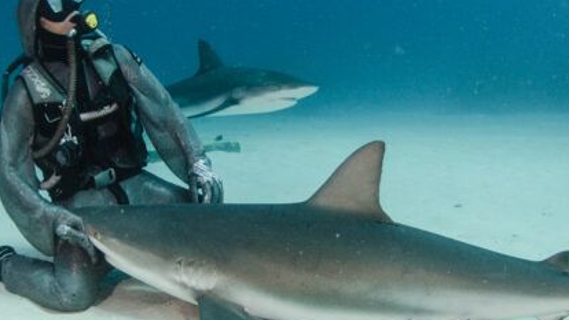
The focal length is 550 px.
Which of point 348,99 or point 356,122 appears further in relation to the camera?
point 348,99

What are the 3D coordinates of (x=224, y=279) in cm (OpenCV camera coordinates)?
(-34, 68, 315)

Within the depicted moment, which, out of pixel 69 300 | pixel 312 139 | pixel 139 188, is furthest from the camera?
pixel 312 139

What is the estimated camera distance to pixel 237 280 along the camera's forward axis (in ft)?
10.3

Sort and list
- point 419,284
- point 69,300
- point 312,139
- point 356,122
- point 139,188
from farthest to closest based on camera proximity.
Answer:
1. point 356,122
2. point 312,139
3. point 139,188
4. point 69,300
5. point 419,284

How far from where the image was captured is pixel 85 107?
4273mm

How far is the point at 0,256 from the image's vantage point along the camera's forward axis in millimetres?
4431

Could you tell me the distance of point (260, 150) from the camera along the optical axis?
12.1 meters

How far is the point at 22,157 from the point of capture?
409 centimetres

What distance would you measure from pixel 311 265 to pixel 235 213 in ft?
1.99

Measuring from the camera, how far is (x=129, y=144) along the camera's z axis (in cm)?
463

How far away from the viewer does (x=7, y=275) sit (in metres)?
4.11

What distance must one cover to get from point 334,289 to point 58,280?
195 centimetres

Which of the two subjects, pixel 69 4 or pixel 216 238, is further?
pixel 69 4

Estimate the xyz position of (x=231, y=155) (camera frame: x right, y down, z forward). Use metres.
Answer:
(-1.04, -0.08, 10.99)

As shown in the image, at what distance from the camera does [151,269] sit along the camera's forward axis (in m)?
3.24

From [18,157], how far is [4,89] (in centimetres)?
54

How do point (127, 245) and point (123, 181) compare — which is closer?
point (127, 245)

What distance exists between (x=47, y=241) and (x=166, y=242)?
1.09 m

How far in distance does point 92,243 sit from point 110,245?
19cm

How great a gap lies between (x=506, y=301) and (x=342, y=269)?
95cm

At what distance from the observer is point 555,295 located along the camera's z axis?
9.99ft

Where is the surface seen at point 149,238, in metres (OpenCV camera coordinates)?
(-0.79, 0.46, 3.26)
